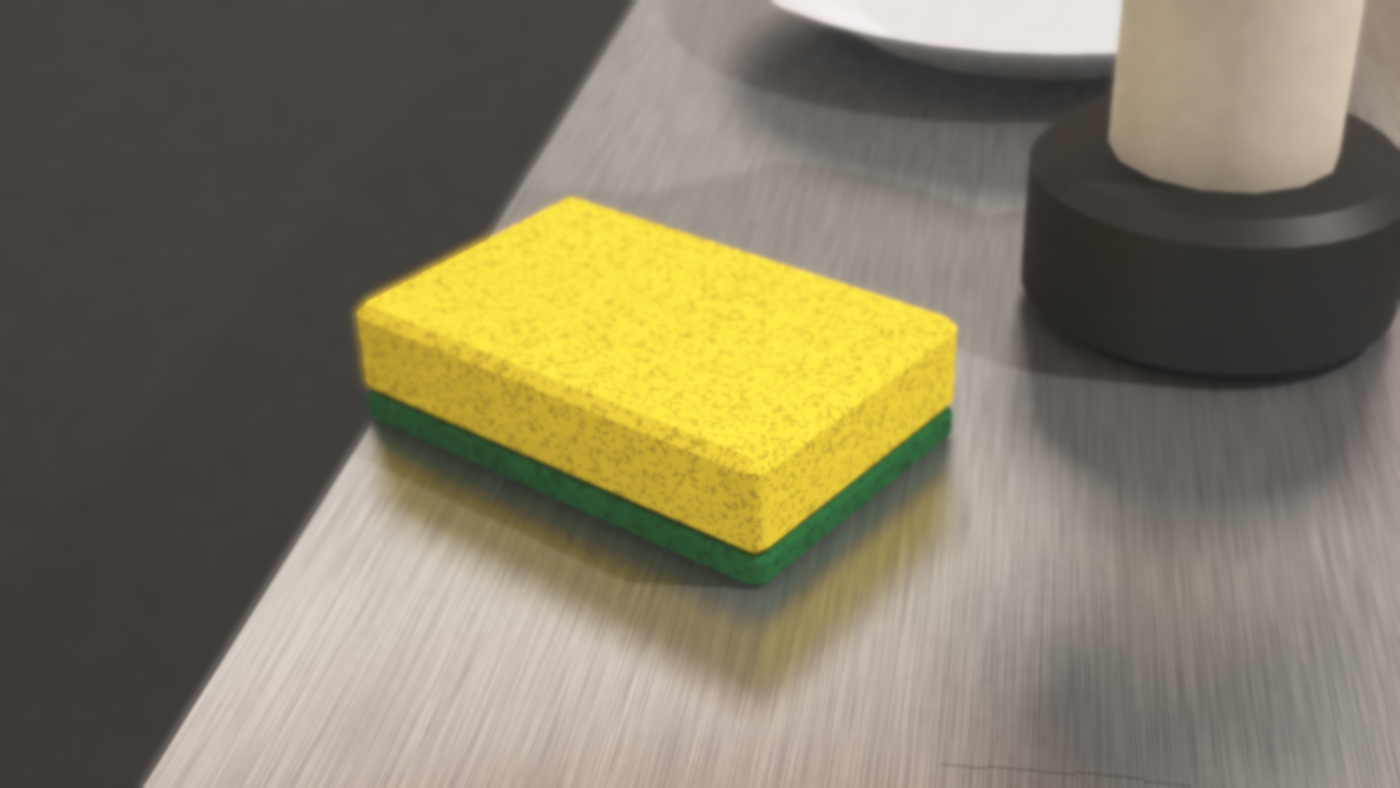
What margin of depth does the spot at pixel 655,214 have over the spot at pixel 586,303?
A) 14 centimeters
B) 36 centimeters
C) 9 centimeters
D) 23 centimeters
C
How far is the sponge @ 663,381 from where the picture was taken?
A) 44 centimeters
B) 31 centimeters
B
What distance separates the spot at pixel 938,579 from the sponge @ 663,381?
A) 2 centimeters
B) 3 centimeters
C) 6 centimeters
C
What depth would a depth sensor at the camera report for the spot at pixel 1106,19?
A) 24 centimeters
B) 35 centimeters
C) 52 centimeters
C
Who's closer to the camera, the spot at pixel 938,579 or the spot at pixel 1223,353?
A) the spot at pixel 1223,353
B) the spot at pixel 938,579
B
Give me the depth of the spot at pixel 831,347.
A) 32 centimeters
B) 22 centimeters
A
